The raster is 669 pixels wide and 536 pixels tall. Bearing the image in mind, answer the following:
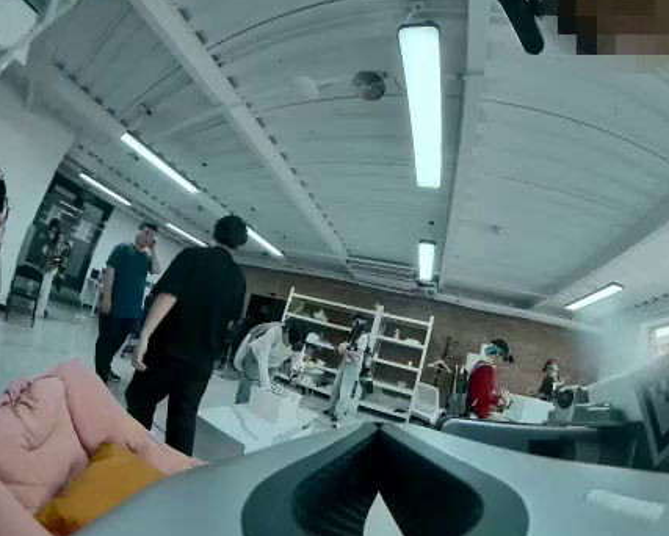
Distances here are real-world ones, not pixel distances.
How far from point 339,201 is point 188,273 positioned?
239.2 centimetres

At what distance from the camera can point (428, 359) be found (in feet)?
13.17

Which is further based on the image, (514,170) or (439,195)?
(439,195)

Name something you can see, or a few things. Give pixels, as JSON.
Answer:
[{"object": "pink chair", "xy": [18, 441]}, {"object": "orange cushion", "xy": [97, 483]}]

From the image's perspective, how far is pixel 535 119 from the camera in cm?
123.3

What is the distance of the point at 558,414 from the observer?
115mm

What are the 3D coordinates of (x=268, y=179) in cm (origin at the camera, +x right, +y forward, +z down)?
(-88.9, 317.7, -119.2)

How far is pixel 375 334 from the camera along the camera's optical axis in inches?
174.86

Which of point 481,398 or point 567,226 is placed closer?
point 481,398

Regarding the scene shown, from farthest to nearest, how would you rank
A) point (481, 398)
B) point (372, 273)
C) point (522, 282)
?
point (372, 273) → point (522, 282) → point (481, 398)

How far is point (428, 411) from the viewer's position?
2.99 m

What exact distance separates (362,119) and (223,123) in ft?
4.93

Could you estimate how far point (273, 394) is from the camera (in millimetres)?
1674

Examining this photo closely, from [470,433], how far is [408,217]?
315.7cm

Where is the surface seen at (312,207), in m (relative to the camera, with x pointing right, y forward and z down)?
(-0.318, 3.425, -0.862)

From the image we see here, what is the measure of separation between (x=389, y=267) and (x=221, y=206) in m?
3.29

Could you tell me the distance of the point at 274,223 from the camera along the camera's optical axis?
4460mm

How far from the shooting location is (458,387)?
5.081 ft
